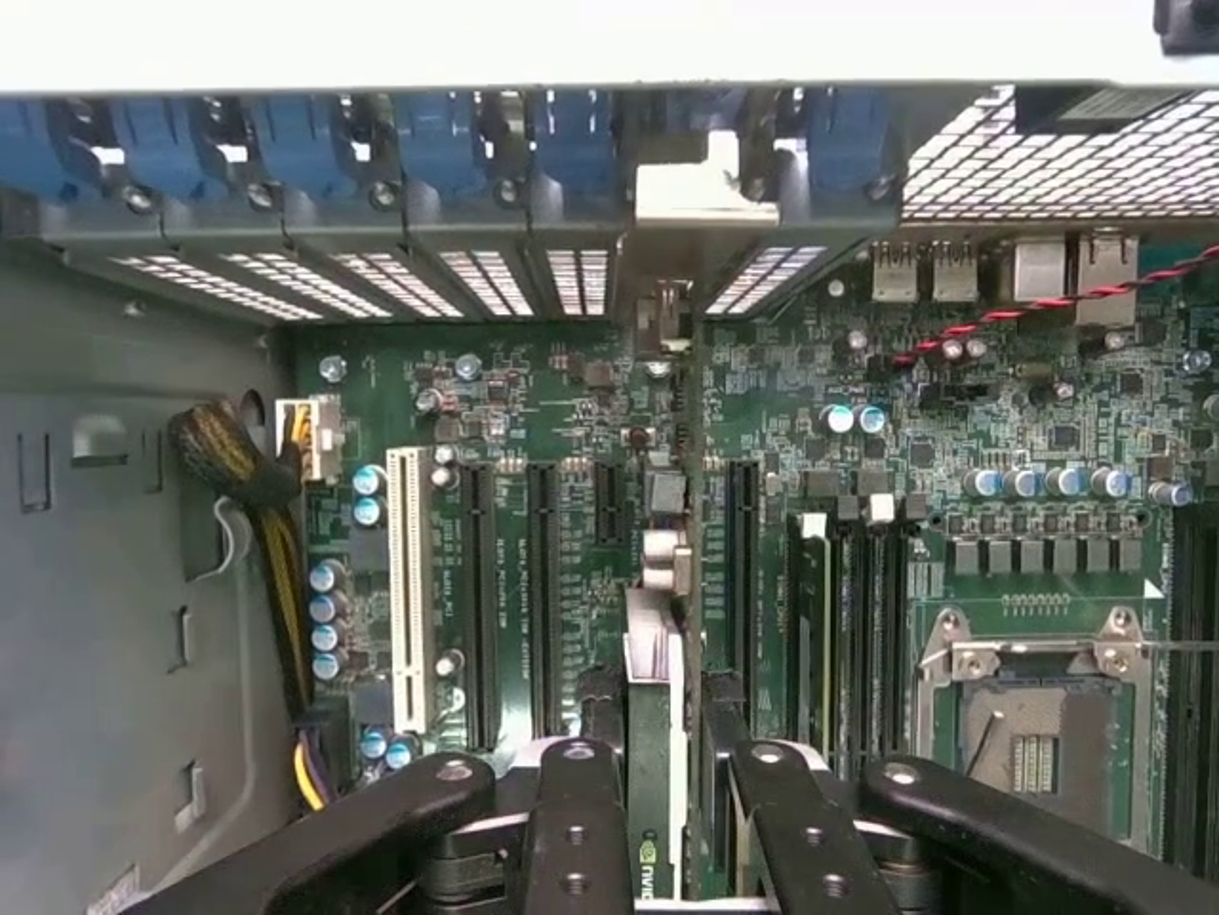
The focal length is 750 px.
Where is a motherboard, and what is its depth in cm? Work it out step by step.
Location: (924, 557)
Opposite edges: (311, 614), (1186, 535)
Size in the image = √((1186 − 311)² + (614 − 535)²) = 879 px
Physical size ≈ 27.1 cm
Distance = focal length × physical size ÷ size in the image = 750 × 27.1 ÷ 879 = 23.1 cm
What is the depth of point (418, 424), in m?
0.229
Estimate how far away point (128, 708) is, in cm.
15.6
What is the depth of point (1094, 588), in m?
0.234
